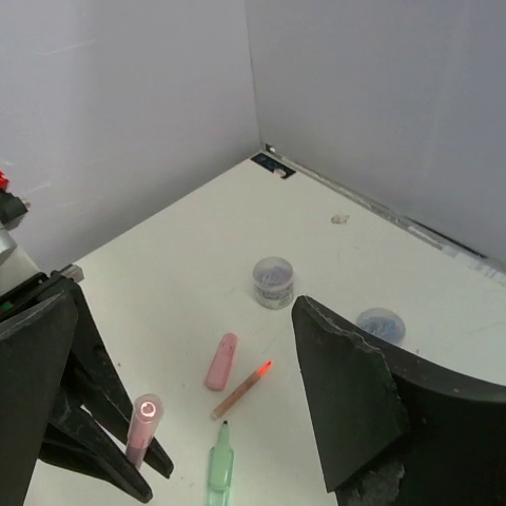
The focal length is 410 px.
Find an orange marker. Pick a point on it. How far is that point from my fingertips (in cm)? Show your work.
Where the fingertips would meet: pixel (183, 305), depth: about 14.9 cm
Orange marker: pixel (257, 374), depth: about 55.0 cm
Forward = object depth - fingertip depth = 55.0 - 14.9 = 40.1 cm
Right of the fingertips: about 8.2 cm
Down from the fingertips: about 13.7 cm
Distance = sqrt(forward^2 + right^2 + down^2) = sqrt(40.1^2 + 8.2^2 + 13.7^2) = 43.2 cm
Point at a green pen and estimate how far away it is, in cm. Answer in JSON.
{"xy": [222, 452], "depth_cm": 48.7}
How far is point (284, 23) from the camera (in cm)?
69.4
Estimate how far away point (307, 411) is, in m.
0.509
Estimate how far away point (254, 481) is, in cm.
46.8
